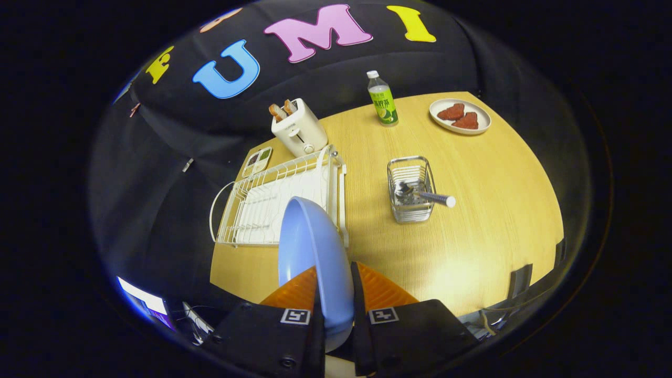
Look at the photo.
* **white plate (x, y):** (459, 116)
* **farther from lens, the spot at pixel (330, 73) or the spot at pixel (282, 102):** spot at pixel (282, 102)
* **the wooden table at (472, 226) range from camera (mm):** 242
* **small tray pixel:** (257, 160)
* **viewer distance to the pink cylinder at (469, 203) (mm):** Not in this picture.
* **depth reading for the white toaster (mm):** 432
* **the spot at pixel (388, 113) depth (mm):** 419
